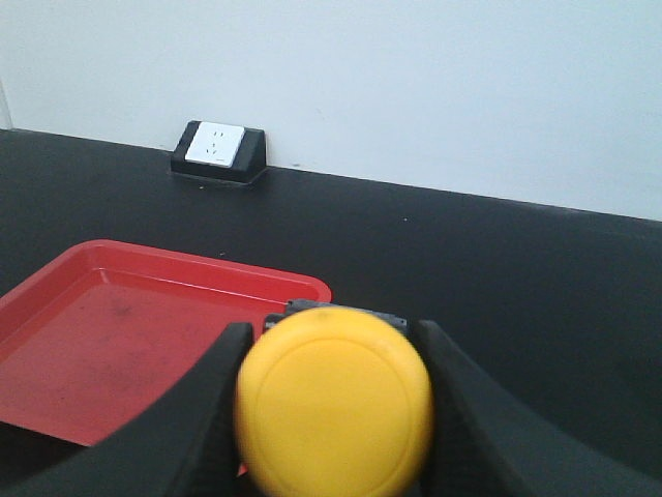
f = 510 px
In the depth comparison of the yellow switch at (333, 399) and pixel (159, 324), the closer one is the yellow switch at (333, 399).
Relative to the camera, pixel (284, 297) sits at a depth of 60.1 cm.
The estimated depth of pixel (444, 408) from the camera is 9.4 cm.
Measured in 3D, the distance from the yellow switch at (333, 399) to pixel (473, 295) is 57.0 cm.
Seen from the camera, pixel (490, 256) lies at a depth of 71.6 cm.
